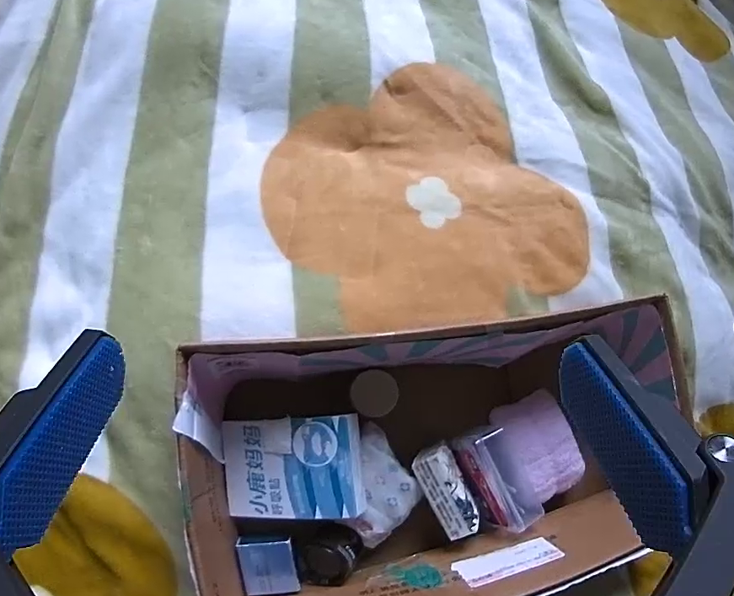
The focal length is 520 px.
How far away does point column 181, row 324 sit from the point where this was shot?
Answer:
I'd estimate 342 mm.
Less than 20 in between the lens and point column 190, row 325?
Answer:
yes
